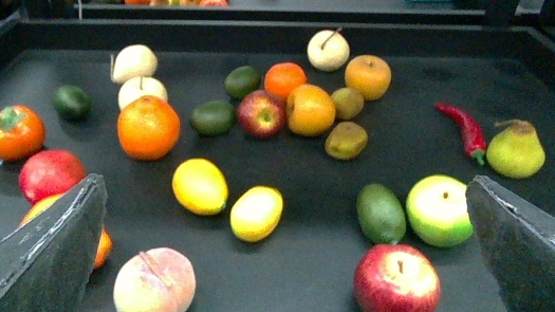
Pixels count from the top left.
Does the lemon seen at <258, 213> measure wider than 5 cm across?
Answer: yes
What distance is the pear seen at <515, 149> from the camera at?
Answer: 60.8 cm
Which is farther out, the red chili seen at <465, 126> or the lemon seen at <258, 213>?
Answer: the red chili
